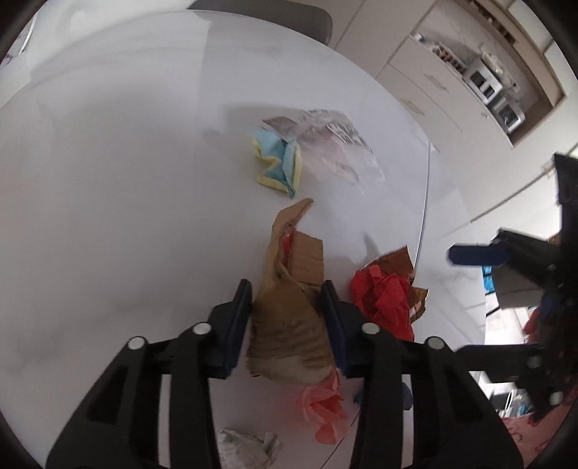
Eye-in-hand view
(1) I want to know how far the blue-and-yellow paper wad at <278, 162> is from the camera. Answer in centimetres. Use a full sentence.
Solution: Seen from the camera, the blue-and-yellow paper wad at <278, 162> lies at a depth of 16.9 cm.
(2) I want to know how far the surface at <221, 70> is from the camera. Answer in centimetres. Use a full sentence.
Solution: Seen from the camera, the surface at <221, 70> lies at a depth of 24.5 cm.
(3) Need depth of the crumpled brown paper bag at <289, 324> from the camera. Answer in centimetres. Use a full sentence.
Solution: The estimated depth of the crumpled brown paper bag at <289, 324> from the camera is 9.9 cm.
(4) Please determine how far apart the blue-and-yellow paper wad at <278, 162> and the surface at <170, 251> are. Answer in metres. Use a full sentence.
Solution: The Euclidean distance from the blue-and-yellow paper wad at <278, 162> to the surface at <170, 251> measures 0.106 m.
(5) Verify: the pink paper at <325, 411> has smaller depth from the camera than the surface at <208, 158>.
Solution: Yes.
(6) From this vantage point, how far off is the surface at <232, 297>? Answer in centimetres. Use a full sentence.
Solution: Along the camera's viewing axis, the surface at <232, 297> is 14.4 cm out.
